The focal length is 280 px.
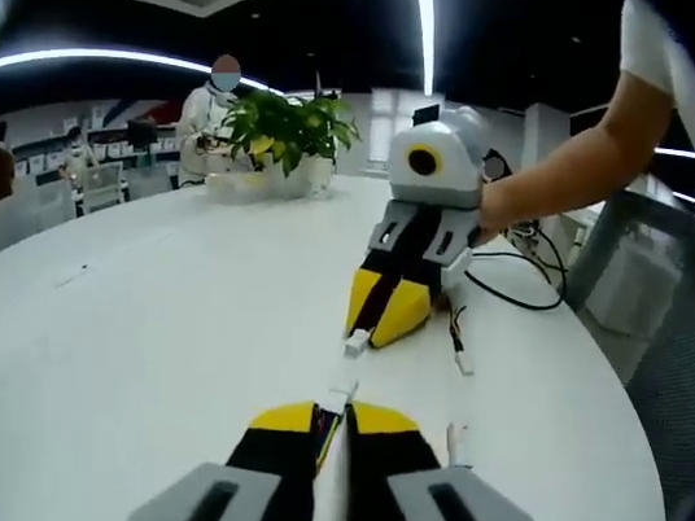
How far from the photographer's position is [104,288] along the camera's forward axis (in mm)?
198

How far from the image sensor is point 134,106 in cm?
360.3

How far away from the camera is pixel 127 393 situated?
0.101m

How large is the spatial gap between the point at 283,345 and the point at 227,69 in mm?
1828

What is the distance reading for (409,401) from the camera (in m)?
0.128

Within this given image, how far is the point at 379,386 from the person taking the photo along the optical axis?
0.450 ft

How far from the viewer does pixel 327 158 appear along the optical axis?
727mm

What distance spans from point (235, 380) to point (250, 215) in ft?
1.425

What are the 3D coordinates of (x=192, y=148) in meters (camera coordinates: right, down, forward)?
(-0.809, -0.606, 1.190)

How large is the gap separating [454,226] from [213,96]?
1667 millimetres

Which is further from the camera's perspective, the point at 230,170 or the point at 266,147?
the point at 230,170

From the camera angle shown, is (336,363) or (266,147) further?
(266,147)

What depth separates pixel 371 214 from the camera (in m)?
0.579

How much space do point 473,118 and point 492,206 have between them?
0.312ft

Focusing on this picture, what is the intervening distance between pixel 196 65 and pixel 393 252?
493.6cm

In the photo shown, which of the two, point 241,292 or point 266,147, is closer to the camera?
point 241,292

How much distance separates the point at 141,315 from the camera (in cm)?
17.1

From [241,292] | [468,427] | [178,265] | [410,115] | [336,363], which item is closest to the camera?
[468,427]

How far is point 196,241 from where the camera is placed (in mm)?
349

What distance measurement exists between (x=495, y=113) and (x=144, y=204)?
5909mm

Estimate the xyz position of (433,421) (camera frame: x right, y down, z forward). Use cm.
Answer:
(4.4, 8.0, 11.4)

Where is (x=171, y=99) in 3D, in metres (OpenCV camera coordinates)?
(-3.811, -3.649, 4.320)

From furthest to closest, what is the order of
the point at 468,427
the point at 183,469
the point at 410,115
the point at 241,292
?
the point at 410,115 → the point at 241,292 → the point at 468,427 → the point at 183,469
